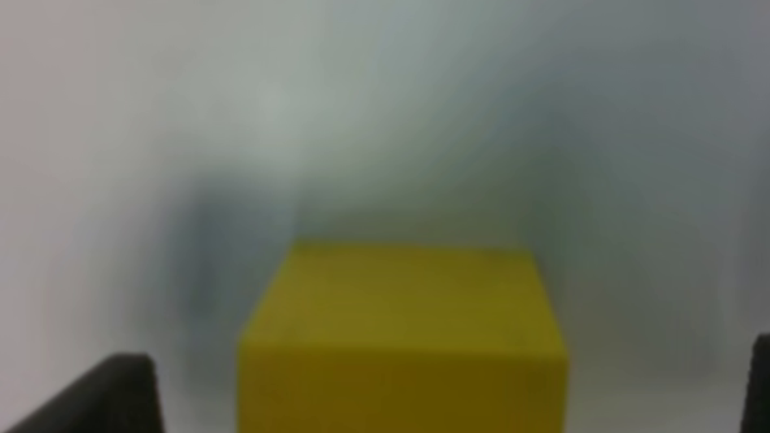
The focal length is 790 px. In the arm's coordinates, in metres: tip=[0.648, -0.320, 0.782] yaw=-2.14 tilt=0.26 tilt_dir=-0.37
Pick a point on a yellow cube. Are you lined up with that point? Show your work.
Yellow cube: at (405, 366)
Going straight down, the gripper lands at: (435, 381)
Gap right in the picture ~ -0.003 m
Gap up in the picture ~ 0.014 m
Picture right, in the arm's axes = (cos(yaw), sin(yaw)) = (cos(-2.14), sin(-2.14)) = (-0.539, -0.842)
Picture up, in the arm's axes = (-sin(yaw), cos(yaw)) = (0.842, -0.539)
Move = gap right * picture right + gap up * picture up = -0.003 * (-0.539, -0.842) + 0.014 * (0.842, -0.539) = (0.013, -0.005) m
Target = tip + move = (0.648, -0.320) + (0.013, -0.005) = (0.661, -0.325) m
Distance to move = sqrt(0.013**2 + (-0.005)**2) = 0.014 m
Lined up (within 0.02 m)? 0.014 < 0.02, so yes
